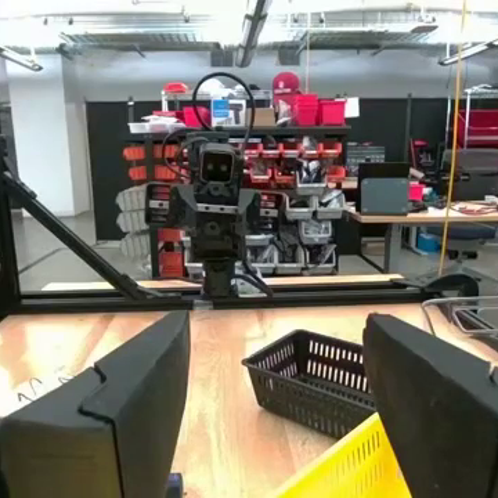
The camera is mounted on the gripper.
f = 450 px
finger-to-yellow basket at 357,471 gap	10.6 in.
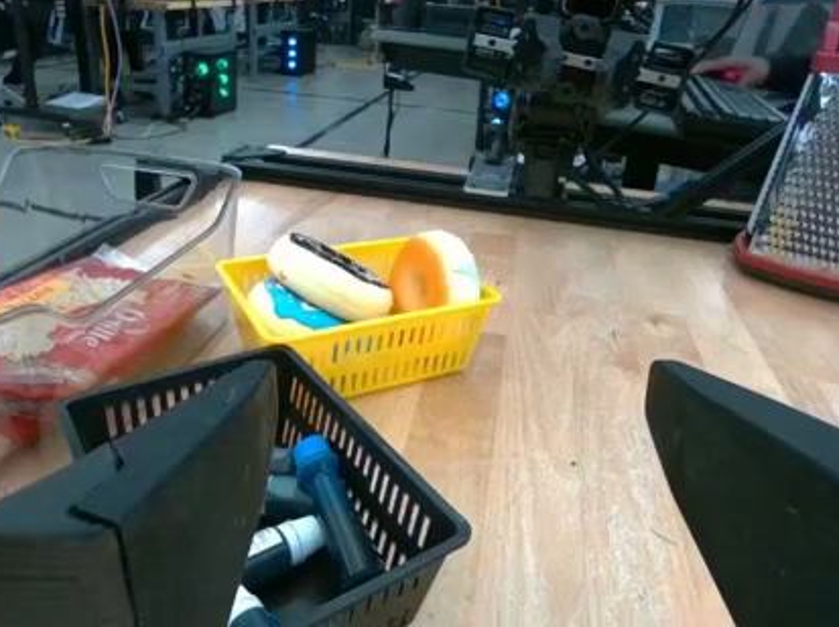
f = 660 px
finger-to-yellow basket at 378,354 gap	10.9 in.
